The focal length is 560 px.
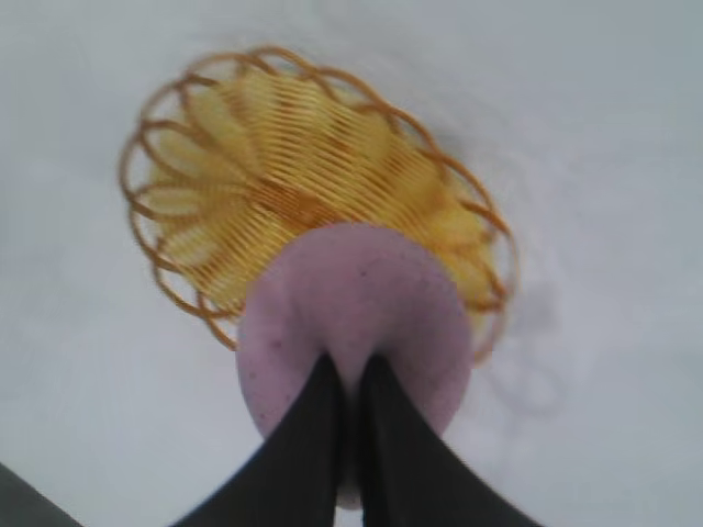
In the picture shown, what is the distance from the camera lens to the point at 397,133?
26.9 centimetres

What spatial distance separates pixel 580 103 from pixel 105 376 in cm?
28.4

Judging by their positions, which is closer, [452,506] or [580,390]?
[452,506]

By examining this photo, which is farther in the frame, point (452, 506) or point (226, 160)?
point (226, 160)

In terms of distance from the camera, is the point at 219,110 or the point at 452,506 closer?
the point at 452,506

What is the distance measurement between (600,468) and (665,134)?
0.538ft

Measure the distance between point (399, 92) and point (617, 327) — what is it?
15.3cm

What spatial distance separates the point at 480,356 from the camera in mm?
282

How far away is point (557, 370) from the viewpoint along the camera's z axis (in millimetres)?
276

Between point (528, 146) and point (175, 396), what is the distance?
22.8cm

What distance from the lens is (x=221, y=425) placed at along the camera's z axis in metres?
0.314

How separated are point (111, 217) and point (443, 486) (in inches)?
10.69

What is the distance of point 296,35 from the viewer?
0.913 ft

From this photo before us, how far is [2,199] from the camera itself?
303mm

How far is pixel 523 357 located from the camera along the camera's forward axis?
278mm

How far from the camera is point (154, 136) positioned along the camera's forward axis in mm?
279

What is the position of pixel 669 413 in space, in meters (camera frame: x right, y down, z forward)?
(0.150, 0.077, 0.271)

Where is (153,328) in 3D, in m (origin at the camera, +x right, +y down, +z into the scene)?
(-0.110, 0.042, 0.308)

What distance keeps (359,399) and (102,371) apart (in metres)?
0.256

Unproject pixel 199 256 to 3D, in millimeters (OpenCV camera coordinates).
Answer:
(-72, 2, 259)

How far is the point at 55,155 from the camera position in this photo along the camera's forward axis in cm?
30.0
